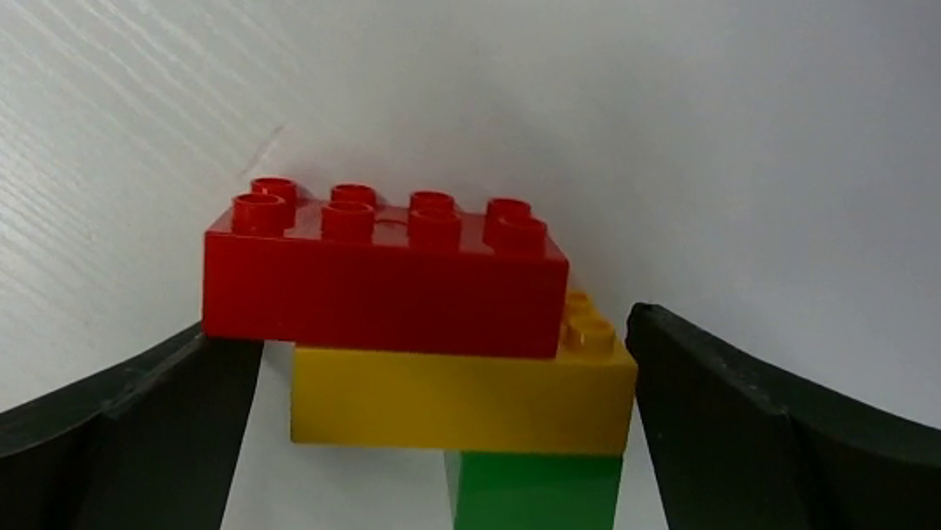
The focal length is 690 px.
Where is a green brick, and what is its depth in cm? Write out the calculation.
Position in the image: (506, 495)
Edges: (450, 493), (617, 498)
Size in the image = √((617 - 450)² + (498 - 493)²) = 167 px
True size ≈ 3.1 cm
Distance = focal length · true size / size in the image = 690 · 3.1 / 167 = 12.8 cm
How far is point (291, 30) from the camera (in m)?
0.138
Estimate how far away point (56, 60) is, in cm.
13.6
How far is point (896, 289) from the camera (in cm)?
16.0
